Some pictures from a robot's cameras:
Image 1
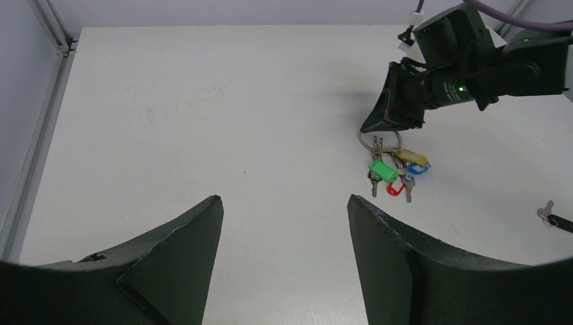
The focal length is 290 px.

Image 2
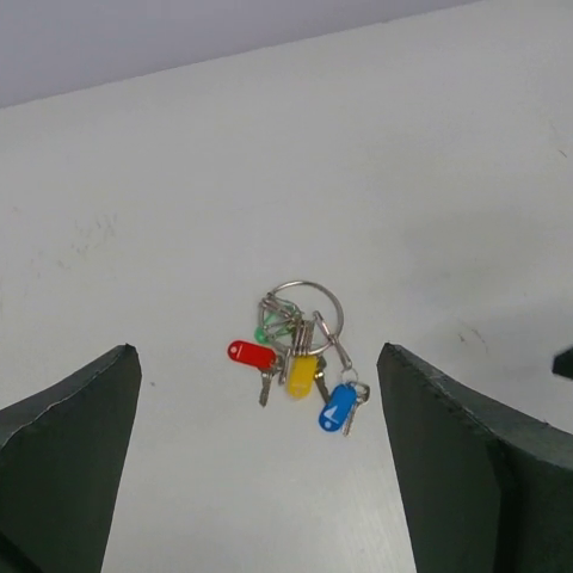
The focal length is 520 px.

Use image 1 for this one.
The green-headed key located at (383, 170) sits 38 centimetres from the gripper's fingertips.
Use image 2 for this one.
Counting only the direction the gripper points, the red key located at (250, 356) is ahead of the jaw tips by 19 centimetres.
